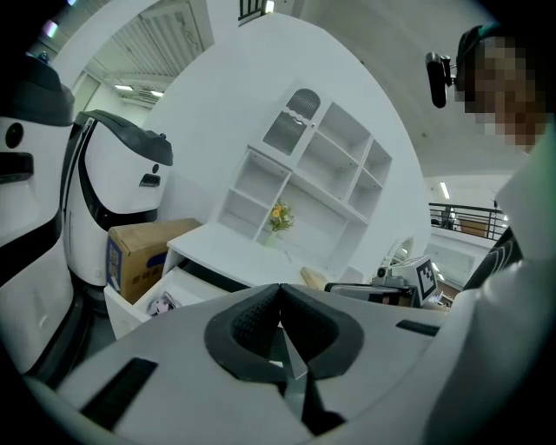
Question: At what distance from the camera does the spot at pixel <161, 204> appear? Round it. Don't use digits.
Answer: Thirty-five inches.

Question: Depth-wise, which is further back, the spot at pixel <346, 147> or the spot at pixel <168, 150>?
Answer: The spot at pixel <346, 147>.

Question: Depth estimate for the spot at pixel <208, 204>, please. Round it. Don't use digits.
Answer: Thirty-eight inches.

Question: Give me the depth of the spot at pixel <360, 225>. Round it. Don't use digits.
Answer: Thirty-nine inches.

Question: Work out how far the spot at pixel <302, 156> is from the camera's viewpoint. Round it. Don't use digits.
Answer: Thirty-nine inches.

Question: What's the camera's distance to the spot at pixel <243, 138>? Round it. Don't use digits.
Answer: Thirty-six inches.

